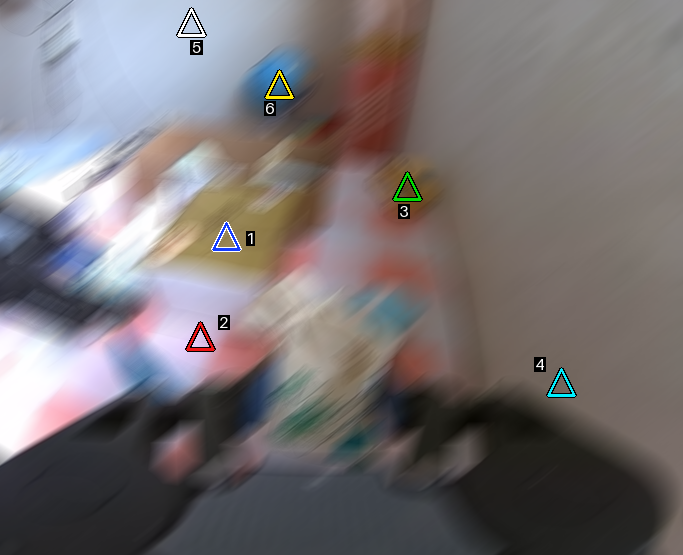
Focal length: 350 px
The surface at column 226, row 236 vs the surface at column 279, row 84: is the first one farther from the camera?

no

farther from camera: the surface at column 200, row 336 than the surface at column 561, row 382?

yes

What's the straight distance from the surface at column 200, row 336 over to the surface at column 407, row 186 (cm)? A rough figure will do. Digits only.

31

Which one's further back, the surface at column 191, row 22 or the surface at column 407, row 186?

surface at column 191, row 22

